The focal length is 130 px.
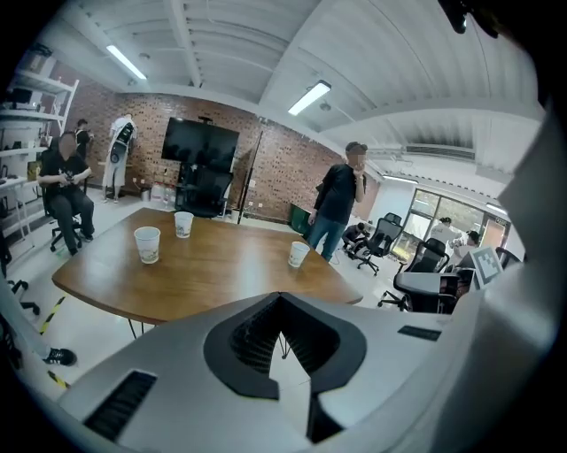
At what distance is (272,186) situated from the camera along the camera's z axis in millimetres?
3217

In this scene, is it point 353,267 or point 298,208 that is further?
point 298,208

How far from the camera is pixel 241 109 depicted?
2343 millimetres

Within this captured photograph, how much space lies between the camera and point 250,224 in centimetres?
288.4

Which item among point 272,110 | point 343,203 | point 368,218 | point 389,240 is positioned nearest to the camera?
point 343,203

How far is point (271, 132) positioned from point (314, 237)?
104.60 inches

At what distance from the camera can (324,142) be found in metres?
3.30

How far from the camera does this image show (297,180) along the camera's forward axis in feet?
11.13

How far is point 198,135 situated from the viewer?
67.00 inches

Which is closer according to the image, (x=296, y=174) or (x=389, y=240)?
(x=389, y=240)

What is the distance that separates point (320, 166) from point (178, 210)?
3.54 meters

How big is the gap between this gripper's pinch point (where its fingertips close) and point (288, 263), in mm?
451

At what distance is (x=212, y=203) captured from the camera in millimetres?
1931

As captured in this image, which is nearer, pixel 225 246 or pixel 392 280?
pixel 225 246

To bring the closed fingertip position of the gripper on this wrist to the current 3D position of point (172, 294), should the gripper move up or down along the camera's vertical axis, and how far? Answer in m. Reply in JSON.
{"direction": "down", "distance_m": 0.113}

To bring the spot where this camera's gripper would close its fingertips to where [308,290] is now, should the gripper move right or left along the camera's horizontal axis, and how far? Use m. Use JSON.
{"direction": "right", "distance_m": 0.087}

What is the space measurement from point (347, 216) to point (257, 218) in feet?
7.78

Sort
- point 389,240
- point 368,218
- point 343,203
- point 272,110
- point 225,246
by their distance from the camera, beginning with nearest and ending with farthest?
1. point 225,246
2. point 343,203
3. point 389,240
4. point 272,110
5. point 368,218

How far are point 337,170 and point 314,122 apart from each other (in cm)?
261.9

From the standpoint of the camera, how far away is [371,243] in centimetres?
226.0

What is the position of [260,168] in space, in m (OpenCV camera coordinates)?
(-0.471, -1.269, 2.966)

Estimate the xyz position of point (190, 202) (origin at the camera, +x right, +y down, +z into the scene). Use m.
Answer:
(-1.315, -0.307, 1.750)

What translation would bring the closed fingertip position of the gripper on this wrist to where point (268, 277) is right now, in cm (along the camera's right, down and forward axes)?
(-4.6, 12.7, 31.3)

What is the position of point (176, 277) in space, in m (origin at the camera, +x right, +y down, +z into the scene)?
(-0.274, 0.145, 0.288)

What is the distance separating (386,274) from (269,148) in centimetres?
392.8

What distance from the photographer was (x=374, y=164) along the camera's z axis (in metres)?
3.90

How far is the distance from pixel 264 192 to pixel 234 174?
821 millimetres
